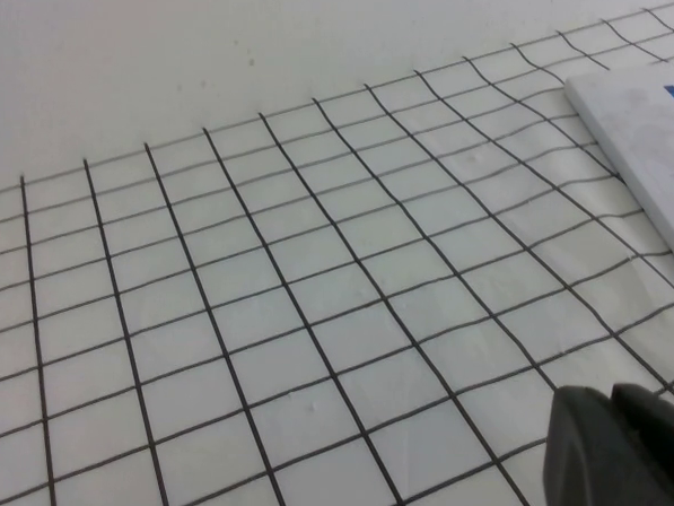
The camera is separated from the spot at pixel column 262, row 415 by 13.7 inches.
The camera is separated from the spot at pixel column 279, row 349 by 15.0 inches.
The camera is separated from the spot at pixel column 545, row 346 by 14.3 inches.
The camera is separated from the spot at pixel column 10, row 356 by 15.7 inches.
